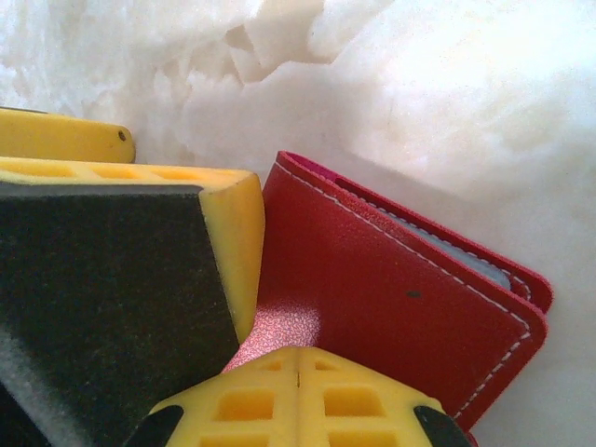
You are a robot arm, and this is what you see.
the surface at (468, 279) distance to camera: 72 mm
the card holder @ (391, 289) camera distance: 80 mm
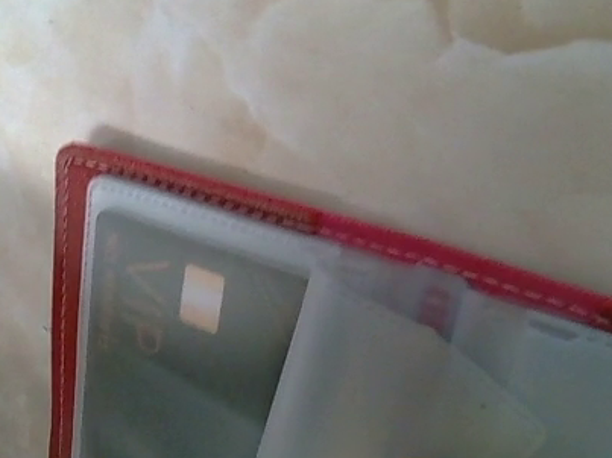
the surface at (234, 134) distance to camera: 107 mm
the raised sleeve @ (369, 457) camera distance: 98 mm
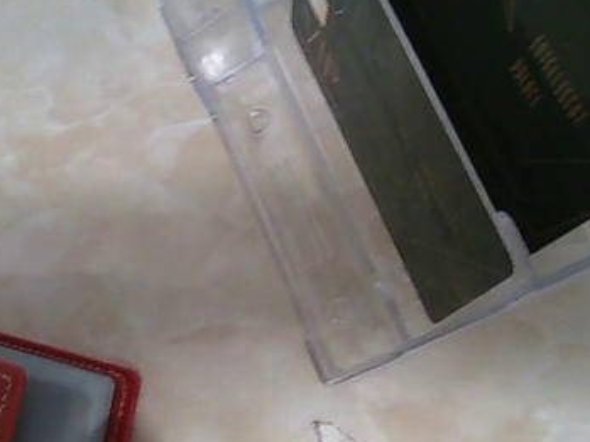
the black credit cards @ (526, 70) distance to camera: 107 mm
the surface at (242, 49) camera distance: 210 mm
